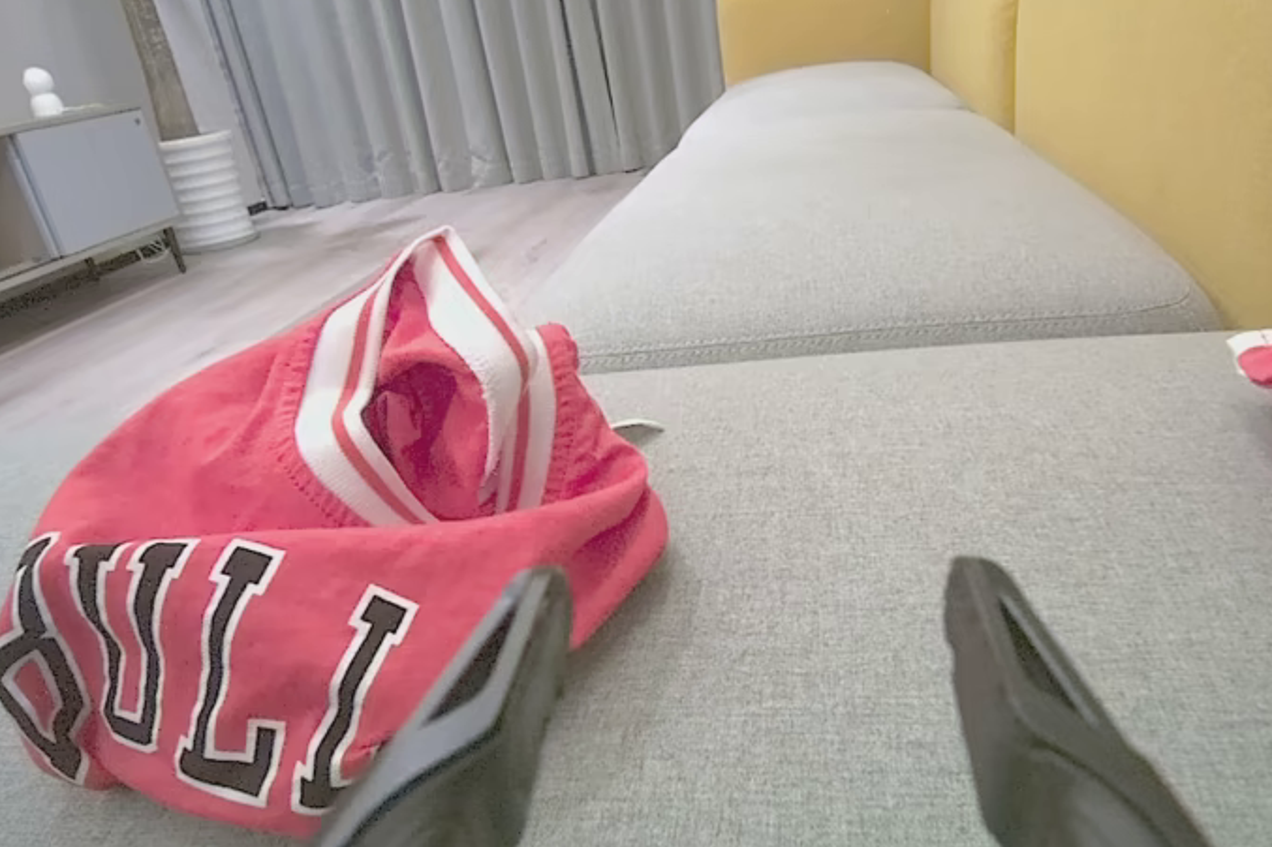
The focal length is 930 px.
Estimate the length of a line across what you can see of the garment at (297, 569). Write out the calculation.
Real span ≈ 17.3 cm
Opposite edges: (30, 752), (580, 377)
Apparent span = √((580 − 30)² + (752 − 377)²) = 666 px
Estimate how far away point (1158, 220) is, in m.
0.834
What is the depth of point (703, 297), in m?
0.697
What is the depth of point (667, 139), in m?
3.701
